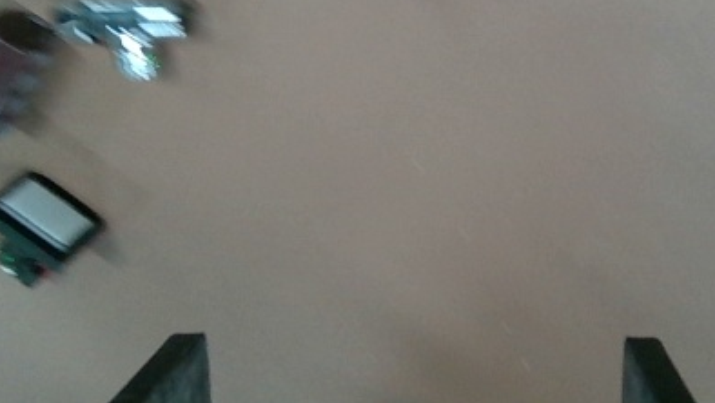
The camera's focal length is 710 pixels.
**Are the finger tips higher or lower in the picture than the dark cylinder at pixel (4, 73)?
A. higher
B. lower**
B

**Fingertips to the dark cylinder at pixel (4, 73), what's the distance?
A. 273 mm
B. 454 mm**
A

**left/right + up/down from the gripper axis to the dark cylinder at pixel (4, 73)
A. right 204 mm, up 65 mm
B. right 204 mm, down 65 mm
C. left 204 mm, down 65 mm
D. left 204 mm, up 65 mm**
D

